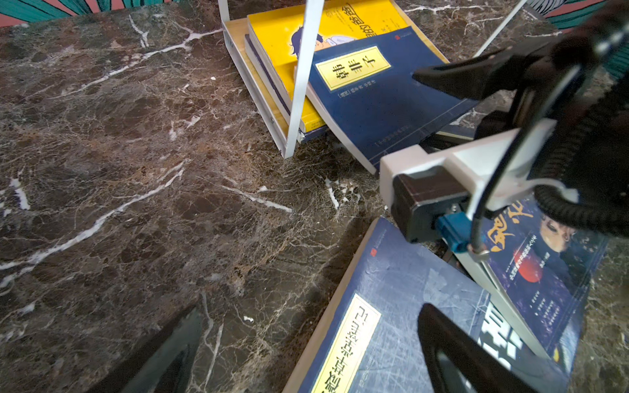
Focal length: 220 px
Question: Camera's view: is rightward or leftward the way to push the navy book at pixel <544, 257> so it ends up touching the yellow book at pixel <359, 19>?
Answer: leftward

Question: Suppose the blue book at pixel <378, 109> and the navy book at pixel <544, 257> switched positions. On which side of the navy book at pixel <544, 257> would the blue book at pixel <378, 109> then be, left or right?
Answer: right

